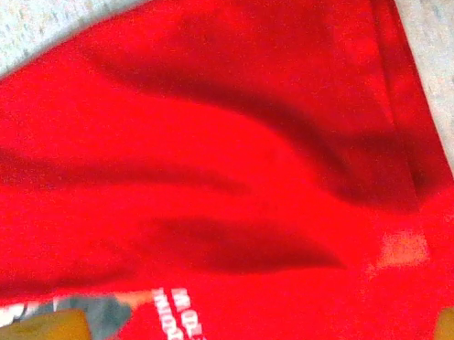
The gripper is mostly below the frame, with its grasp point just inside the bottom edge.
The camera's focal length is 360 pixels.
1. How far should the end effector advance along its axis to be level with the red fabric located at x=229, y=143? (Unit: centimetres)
9.3 cm
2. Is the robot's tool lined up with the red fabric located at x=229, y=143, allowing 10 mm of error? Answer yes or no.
no
